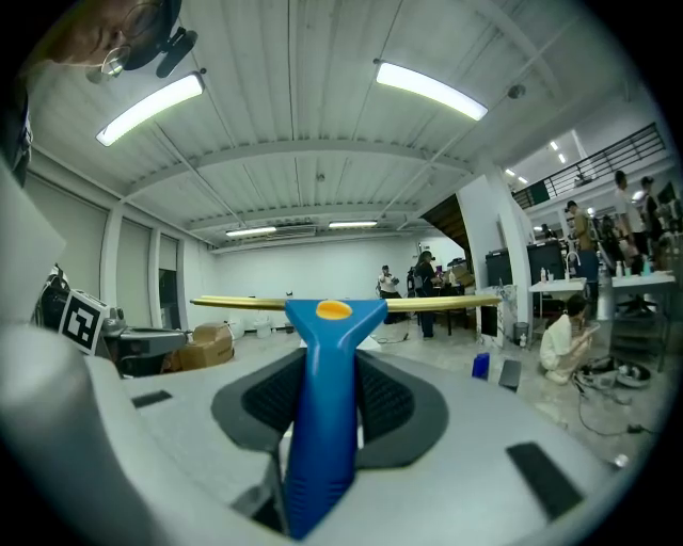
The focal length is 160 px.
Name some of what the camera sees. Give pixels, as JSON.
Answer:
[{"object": "squeegee", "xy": [318, 417]}]

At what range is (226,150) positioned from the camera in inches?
56.20

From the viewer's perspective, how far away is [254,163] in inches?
70.75

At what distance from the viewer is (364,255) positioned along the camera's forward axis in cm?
485.1

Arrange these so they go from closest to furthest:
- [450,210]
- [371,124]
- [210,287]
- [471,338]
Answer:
[371,124]
[471,338]
[450,210]
[210,287]

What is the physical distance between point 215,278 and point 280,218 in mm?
2834

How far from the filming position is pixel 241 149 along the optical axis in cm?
145.4

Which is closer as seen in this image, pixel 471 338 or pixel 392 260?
pixel 471 338

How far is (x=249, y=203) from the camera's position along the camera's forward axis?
2.713 meters

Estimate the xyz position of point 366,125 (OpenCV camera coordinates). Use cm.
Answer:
(37.2, -167.4, 143.0)

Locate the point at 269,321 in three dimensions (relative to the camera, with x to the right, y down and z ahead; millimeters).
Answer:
(-1764, 1346, 4149)

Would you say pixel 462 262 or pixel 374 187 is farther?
pixel 462 262

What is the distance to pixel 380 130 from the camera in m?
1.505

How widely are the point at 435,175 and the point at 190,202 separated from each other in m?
4.453

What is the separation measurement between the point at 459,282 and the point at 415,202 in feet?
6.878

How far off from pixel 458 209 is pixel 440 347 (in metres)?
3.014

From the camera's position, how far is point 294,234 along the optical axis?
12.912 feet

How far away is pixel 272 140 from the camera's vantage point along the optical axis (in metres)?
1.488
